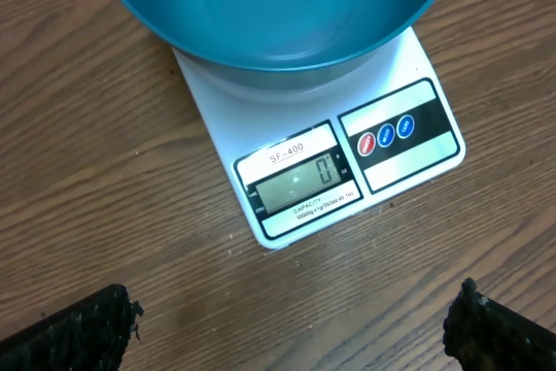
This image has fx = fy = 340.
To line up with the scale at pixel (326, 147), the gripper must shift right.
